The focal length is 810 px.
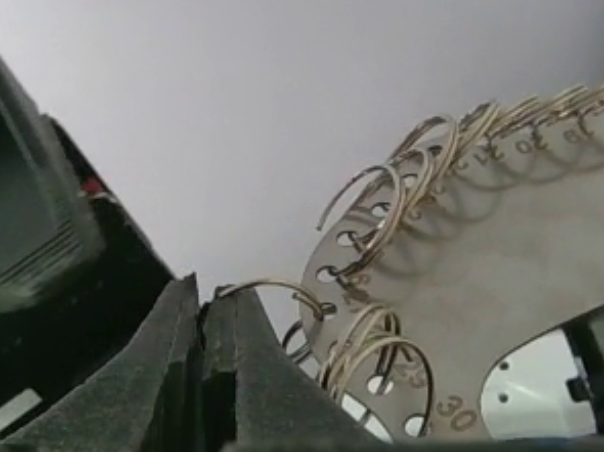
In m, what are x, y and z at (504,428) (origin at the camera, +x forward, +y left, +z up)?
(0.468, -0.114, -0.114)

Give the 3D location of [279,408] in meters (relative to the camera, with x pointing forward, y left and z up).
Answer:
(0.086, 0.002, -0.019)

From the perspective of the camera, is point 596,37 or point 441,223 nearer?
point 441,223

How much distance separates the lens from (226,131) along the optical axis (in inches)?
27.31

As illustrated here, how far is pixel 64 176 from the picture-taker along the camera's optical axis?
0.140 m

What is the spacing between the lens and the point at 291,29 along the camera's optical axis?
661 millimetres

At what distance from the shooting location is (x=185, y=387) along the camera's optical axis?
3.67 inches

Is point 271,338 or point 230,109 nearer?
point 271,338

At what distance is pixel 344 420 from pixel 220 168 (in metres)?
0.635

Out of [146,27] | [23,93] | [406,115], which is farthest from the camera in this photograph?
[406,115]

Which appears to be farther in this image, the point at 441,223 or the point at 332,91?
the point at 332,91

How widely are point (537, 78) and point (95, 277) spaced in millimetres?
570

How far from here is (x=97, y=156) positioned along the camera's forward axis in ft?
2.282

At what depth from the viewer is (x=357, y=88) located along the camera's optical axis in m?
0.689

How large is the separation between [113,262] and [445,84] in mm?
530

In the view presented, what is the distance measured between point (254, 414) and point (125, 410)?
14mm

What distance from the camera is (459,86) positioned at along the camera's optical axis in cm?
69.7

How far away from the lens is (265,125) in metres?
0.696

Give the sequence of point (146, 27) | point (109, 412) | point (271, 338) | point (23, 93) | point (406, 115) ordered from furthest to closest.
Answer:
point (406, 115) → point (146, 27) → point (23, 93) → point (271, 338) → point (109, 412)

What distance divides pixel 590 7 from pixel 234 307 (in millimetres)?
635

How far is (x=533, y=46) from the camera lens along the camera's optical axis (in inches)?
27.02

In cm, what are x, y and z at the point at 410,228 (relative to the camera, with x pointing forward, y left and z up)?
(16.6, -2.2, 0.0)
